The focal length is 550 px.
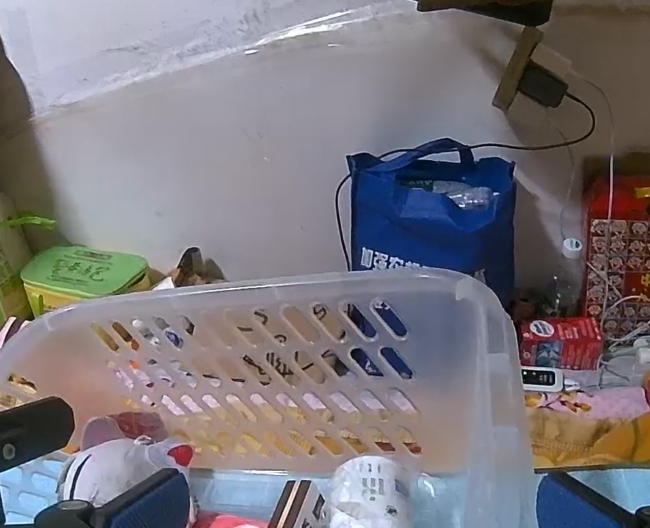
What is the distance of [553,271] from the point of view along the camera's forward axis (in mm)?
896

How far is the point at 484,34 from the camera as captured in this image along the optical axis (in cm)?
75.9

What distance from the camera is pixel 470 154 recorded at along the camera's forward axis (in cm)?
82.9

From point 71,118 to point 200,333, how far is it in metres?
0.899

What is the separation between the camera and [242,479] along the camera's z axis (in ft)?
1.079

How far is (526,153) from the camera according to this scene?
2.694 ft

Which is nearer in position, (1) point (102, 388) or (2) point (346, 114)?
(1) point (102, 388)

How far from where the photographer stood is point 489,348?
206mm

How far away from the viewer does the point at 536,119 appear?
2.574 ft

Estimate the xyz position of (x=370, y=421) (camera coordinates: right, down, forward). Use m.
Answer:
(0.026, 0.090, 0.305)

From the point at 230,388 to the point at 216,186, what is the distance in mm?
730

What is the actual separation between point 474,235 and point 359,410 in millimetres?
484

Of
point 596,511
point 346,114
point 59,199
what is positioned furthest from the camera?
point 59,199

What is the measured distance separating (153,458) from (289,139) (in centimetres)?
73.1

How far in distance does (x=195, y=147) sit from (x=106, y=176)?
8.81 inches

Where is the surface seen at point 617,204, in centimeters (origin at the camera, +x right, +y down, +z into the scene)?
(44.9, -10.6, 76.3)

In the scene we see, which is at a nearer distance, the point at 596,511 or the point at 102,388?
the point at 596,511

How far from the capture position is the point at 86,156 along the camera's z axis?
104.0cm

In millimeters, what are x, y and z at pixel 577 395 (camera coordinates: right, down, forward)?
(361, 180, 706)

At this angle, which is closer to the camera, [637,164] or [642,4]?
[642,4]

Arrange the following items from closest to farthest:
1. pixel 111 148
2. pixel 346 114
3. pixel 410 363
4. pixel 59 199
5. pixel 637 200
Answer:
1. pixel 410 363
2. pixel 637 200
3. pixel 346 114
4. pixel 111 148
5. pixel 59 199

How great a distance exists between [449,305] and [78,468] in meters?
0.204

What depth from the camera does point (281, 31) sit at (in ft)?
2.752
